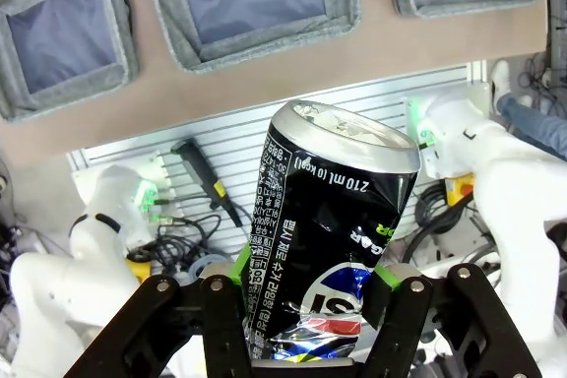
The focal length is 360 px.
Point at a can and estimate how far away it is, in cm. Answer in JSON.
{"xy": [339, 171], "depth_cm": 9.5}
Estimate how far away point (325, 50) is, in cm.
58.7
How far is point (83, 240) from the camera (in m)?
0.579
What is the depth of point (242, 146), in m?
0.813
